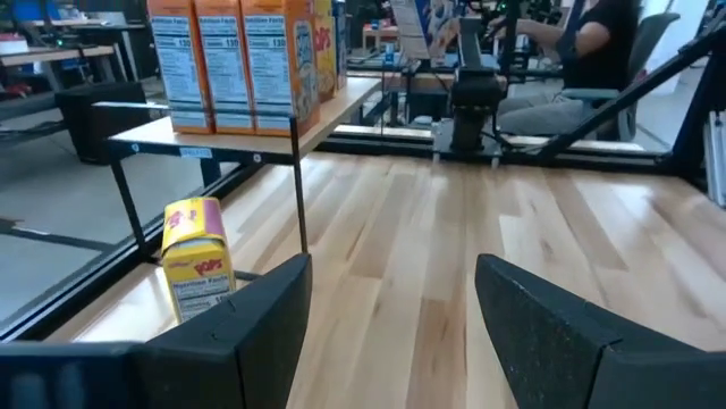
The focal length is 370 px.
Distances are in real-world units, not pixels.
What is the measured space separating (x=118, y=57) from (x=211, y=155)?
405.8 centimetres

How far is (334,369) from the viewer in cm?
29.7

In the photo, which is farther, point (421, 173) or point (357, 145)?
point (357, 145)

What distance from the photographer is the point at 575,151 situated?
689mm

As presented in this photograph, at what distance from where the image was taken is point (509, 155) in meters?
0.682

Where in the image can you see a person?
[590,44]

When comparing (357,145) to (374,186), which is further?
(357,145)

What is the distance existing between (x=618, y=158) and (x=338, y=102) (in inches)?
20.82

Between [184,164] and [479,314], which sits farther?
[184,164]

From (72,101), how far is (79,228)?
4.265 ft

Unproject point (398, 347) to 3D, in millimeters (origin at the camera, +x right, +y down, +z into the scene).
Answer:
(29, 120, 317)

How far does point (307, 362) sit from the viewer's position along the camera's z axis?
303 mm

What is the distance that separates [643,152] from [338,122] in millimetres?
603

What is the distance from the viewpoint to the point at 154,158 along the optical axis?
3172 millimetres

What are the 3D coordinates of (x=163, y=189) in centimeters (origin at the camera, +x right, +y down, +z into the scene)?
(-145.2, -13.6, 263.2)

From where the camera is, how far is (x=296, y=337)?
8.8 cm

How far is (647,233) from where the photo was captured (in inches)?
18.58

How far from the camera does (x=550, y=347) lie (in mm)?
71
